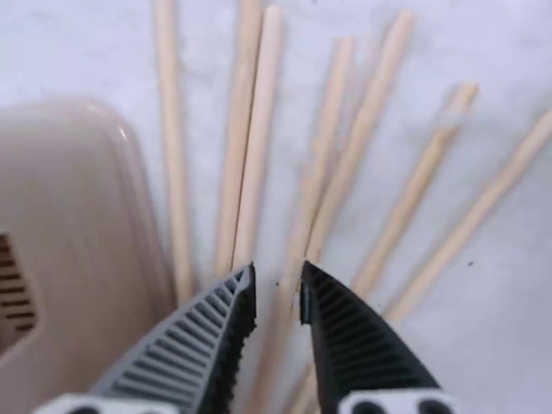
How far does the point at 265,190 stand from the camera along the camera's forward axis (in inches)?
5.53

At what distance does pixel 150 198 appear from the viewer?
146 millimetres

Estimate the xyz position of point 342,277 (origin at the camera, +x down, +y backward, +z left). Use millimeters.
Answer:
(25, -144, -24)

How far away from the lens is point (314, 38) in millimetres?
125

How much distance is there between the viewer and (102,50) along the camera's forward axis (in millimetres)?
135

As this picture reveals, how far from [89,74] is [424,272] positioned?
0.438ft

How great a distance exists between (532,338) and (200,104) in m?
0.140

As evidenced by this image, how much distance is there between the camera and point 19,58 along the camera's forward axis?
139 millimetres

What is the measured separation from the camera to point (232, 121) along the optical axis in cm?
13.5

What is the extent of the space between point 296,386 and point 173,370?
0.290 feet

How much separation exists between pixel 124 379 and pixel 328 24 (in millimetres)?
111

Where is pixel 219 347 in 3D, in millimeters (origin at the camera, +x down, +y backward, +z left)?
(33, -95, 13)

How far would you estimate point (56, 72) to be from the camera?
0.139 m

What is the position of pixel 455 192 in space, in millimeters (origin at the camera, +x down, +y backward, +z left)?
(-5, -131, -59)

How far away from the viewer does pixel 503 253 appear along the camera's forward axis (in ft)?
0.437

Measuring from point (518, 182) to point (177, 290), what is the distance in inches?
4.87

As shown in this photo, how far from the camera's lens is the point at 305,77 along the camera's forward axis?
0.128 m

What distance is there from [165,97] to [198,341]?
8.2 centimetres
